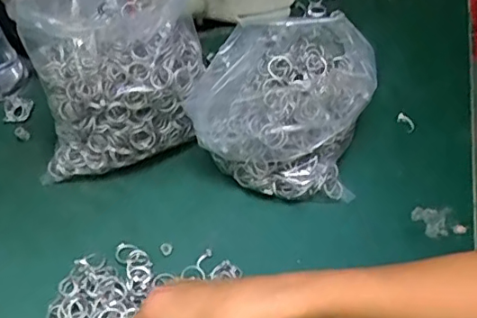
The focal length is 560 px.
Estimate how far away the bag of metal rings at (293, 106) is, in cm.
52.0
